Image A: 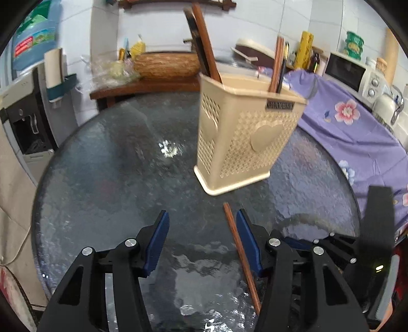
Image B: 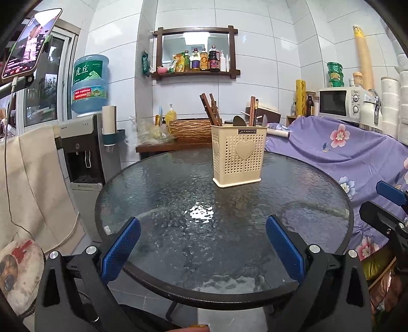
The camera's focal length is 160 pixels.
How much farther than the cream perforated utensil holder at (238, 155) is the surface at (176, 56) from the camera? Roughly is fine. 685 mm
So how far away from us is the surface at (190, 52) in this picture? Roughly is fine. 1103 mm
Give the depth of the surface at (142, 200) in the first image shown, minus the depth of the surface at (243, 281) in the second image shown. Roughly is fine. 56 mm
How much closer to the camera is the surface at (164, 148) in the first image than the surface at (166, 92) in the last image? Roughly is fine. 955 mm
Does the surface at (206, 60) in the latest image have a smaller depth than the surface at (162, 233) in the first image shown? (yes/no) no
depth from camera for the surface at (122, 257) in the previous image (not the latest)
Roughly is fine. 62 mm
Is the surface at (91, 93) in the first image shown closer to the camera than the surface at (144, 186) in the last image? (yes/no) no
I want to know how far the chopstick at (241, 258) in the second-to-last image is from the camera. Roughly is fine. 172 mm
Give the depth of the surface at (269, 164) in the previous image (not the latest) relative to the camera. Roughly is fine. 249 mm
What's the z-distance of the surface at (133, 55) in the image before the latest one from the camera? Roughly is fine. 731 mm
